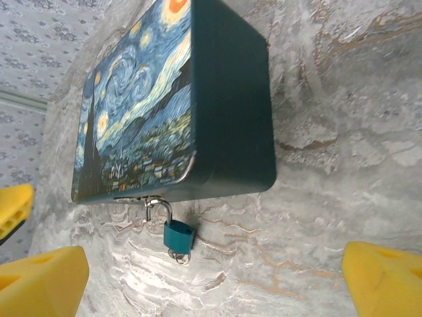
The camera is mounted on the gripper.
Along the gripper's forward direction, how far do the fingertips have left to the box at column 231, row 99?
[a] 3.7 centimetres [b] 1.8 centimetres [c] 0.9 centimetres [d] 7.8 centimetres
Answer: d
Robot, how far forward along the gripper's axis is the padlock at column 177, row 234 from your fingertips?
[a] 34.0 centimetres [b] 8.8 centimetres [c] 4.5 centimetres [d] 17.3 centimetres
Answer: b
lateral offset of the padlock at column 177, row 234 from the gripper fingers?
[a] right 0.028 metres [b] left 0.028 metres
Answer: b
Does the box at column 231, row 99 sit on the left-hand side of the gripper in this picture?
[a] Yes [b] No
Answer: b
